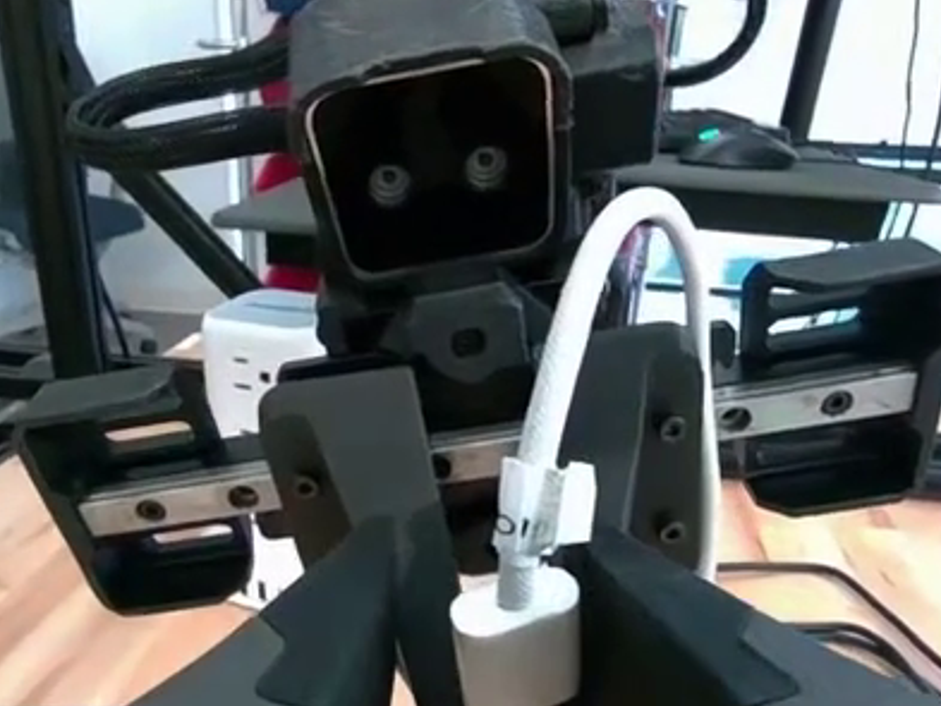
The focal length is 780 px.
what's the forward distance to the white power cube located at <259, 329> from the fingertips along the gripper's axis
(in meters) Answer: Close to 0.245 meters.
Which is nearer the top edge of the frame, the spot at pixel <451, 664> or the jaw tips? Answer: The jaw tips are closer to the top edge than the spot at pixel <451, 664>.
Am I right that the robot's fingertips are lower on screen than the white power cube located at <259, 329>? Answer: Yes.
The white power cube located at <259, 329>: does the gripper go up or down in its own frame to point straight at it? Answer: Move the gripper down.
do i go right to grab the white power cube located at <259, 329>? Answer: no
